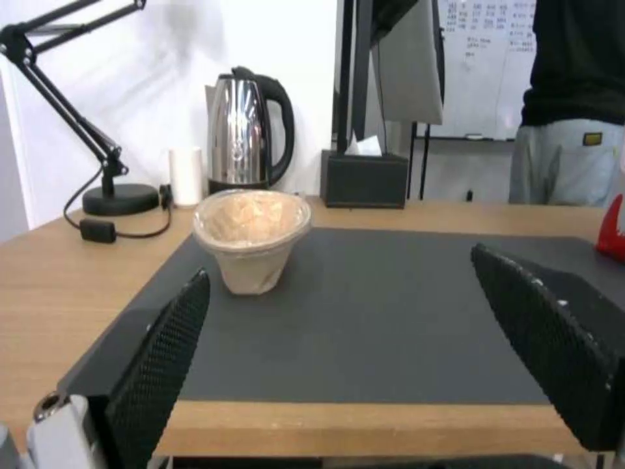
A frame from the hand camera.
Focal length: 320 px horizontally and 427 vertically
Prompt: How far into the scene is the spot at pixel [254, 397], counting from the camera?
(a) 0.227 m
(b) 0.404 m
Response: a

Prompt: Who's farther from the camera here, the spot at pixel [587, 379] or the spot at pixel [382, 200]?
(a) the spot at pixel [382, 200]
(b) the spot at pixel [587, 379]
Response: a

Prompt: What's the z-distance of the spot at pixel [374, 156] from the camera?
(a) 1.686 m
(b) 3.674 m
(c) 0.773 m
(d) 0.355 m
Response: c

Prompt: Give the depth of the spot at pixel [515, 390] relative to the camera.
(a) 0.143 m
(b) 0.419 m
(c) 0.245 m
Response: c

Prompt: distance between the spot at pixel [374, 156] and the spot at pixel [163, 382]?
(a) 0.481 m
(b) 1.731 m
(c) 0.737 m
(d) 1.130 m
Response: c

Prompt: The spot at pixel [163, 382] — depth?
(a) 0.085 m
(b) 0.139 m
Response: a

